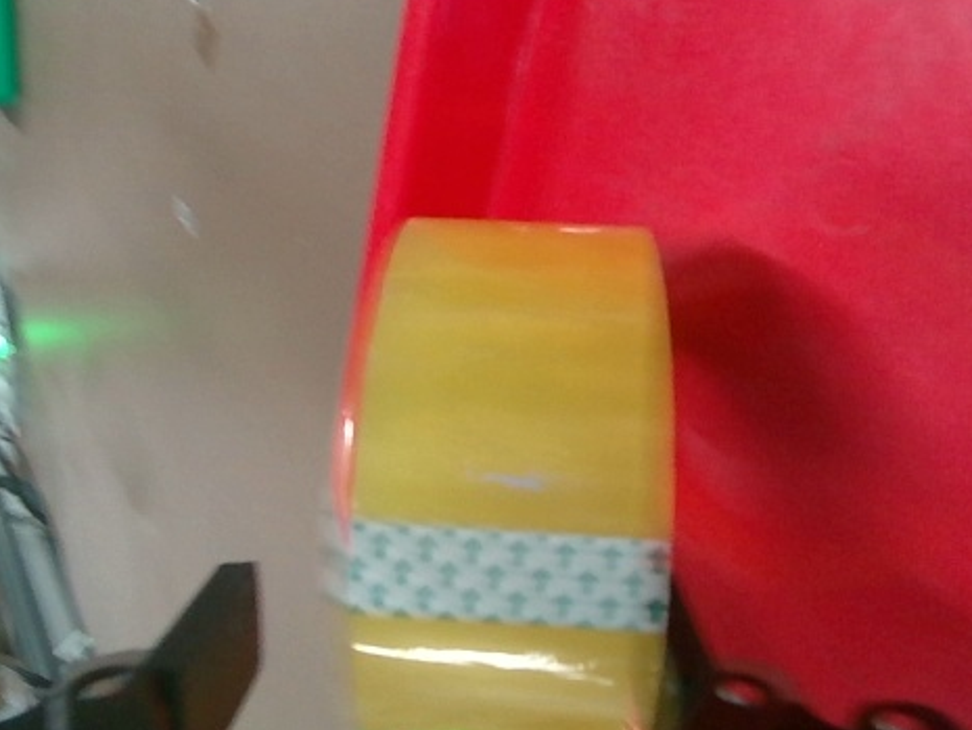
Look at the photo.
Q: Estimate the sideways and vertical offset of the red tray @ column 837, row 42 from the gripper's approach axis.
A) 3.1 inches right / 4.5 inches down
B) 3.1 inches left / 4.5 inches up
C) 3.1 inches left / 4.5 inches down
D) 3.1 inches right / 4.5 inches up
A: D
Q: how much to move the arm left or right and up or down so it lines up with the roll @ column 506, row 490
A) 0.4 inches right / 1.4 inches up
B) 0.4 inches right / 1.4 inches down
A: A
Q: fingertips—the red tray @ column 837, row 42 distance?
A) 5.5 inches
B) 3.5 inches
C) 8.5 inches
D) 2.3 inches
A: A
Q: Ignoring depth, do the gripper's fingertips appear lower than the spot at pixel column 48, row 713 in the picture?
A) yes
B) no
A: B
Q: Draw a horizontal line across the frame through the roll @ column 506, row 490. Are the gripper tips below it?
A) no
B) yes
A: B
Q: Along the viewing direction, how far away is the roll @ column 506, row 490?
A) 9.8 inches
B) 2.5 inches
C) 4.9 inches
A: C
